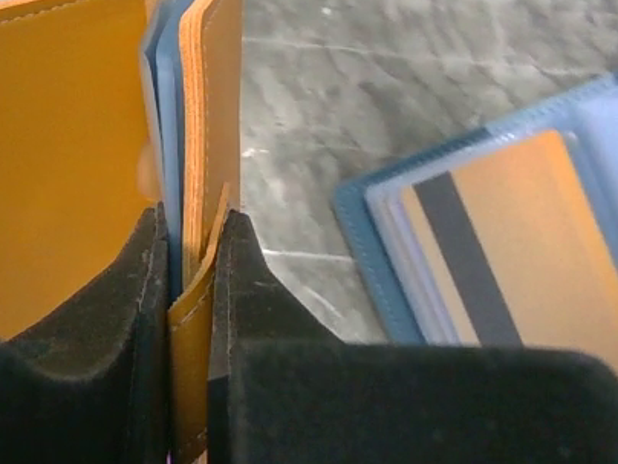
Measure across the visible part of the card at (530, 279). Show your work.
Physical span ≈ 5.5 cm
Opposite edges: (448, 314), (608, 247)
Apparent span = √((608 − 448)² + (314 − 247)²) = 173 px
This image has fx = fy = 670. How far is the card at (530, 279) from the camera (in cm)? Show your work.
Distance = focal length × physical span ÷ apparent span = 670 × 5.5 ÷ 173 = 21.3 cm
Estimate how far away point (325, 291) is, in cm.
24.6
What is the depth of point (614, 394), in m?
0.033
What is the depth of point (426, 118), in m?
0.233
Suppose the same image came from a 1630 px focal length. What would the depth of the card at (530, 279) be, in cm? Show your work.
Distance = focal length × physical span ÷ apparent span = 1630 × 5.5 ÷ 173 = 51.8 cm
